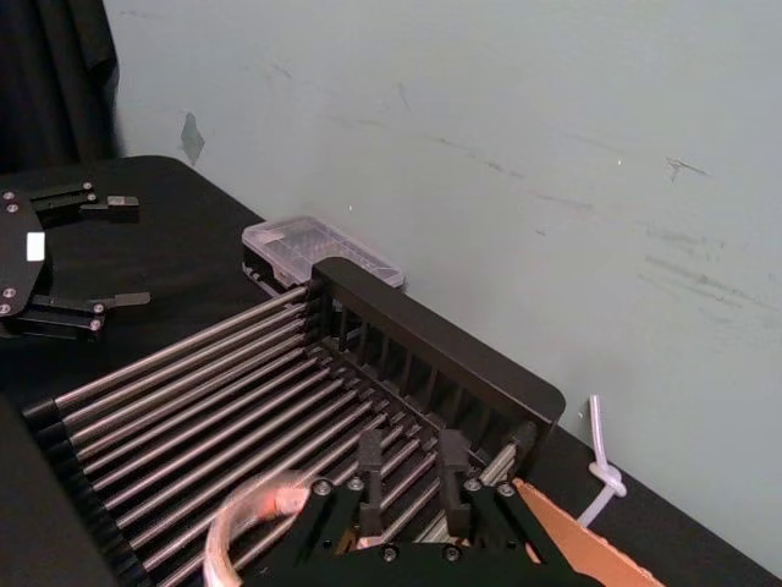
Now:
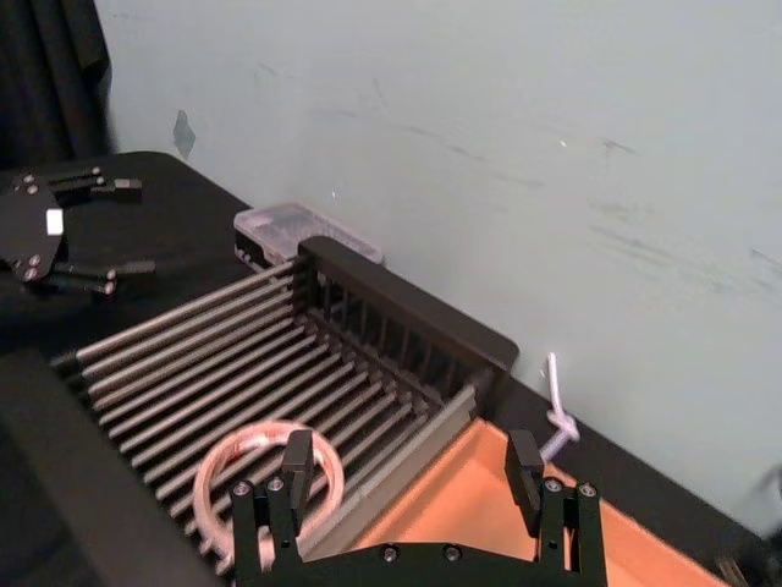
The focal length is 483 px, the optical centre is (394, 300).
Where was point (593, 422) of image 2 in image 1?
[642, 476]
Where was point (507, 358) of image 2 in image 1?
[553, 411]
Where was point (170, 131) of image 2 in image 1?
[178, 134]
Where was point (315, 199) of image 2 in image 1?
[330, 213]
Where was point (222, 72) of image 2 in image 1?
[233, 74]
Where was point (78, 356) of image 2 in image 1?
[59, 401]
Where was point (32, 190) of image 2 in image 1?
[12, 208]
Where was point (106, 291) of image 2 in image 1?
[93, 328]
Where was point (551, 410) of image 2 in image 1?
[594, 462]
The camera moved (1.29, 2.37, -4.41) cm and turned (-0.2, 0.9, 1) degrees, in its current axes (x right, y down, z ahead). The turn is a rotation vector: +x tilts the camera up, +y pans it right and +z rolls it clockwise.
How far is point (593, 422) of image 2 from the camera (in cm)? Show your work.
Same point in image 1: (642, 476)
Lens distortion: small
With the camera's turn undone = (642, 476) rotated by (0.2, -0.9, -1) degrees = (635, 468)
Shift in y = 468 − 422 = 46 px
Pixels from centre = 468 − 300 = 168 px
Depth = (focal length × move down − pixels from centre × move ahead) / shift = (483 × 2.37 − 168 × (-4.41)) / 46 = (1144.71 − (-740.88)) / 46 = 1885.59 / 46 = 41.0 cm
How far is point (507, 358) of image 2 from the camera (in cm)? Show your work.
Same point in image 1: (553, 411)
Lens distortion: small
With the camera's turn undone = (553, 411) rotated by (0.2, -0.9, -1) degrees = (546, 406)
Shift in y = 406 − 358 = 48 px
Pixels from centre = 406 − 300 = 106 px
Depth = (focal length × move down − pixels from centre × move ahead) / shift = (483 × 2.37 − 106 × (-4.41)) / 48 = (1144.71 − (-467.46)) / 48 = 1612.17 / 48 = 33.6 cm
